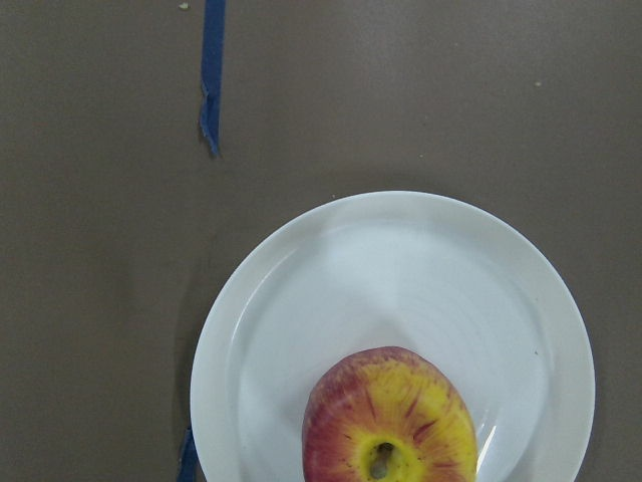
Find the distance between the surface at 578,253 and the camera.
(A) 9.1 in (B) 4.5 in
A
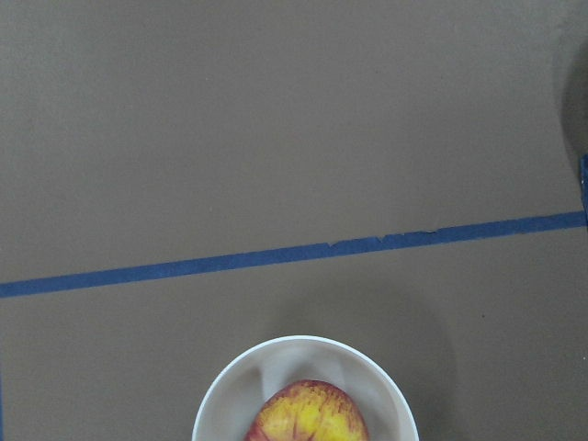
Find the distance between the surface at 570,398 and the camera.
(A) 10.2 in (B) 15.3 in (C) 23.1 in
A
